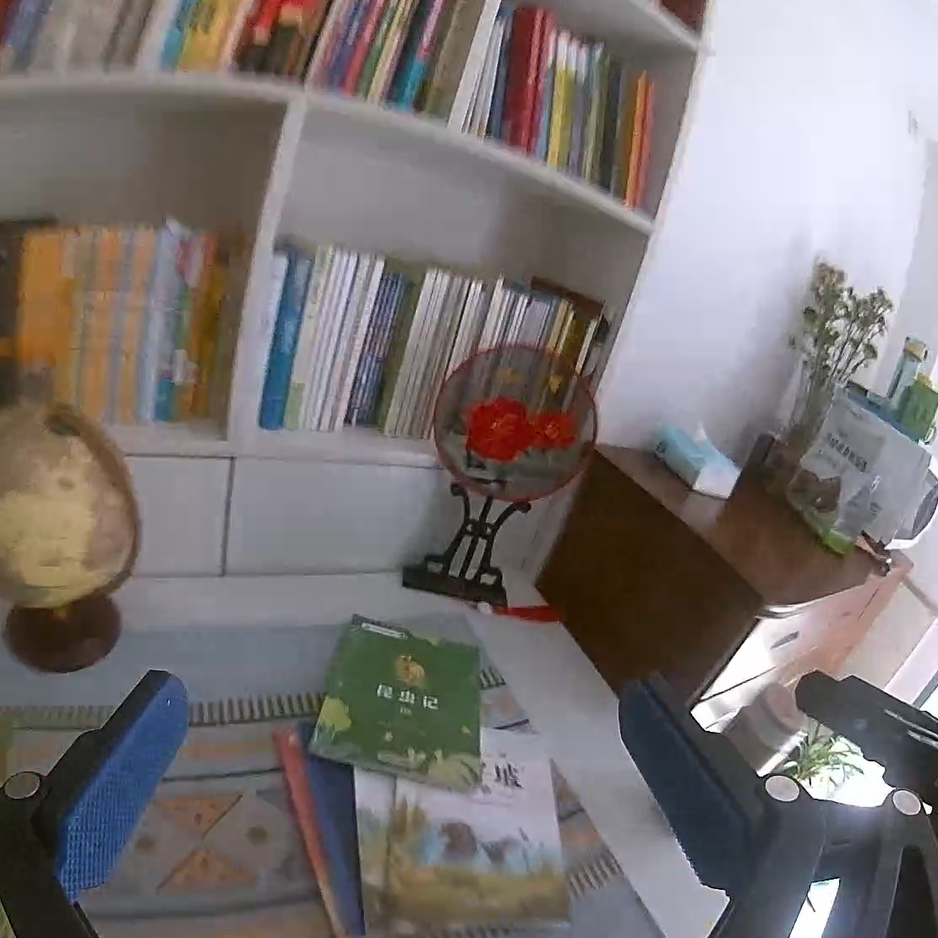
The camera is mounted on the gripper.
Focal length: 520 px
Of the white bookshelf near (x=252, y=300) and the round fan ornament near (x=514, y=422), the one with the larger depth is the round fan ornament.
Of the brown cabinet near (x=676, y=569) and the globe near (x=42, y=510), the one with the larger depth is the brown cabinet.
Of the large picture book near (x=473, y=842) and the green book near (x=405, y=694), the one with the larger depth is the green book.
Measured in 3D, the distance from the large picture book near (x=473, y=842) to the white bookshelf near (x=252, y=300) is 22.0in.
